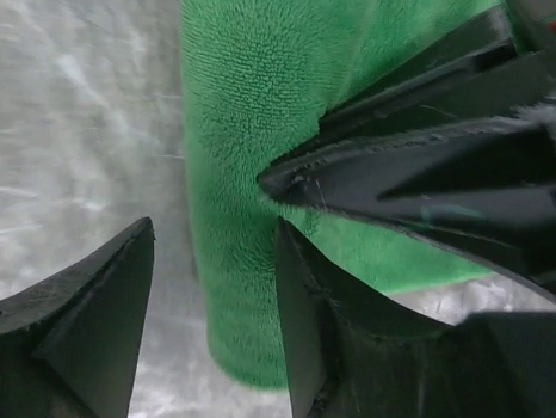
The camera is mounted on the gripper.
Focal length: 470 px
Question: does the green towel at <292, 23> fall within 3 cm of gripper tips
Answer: No

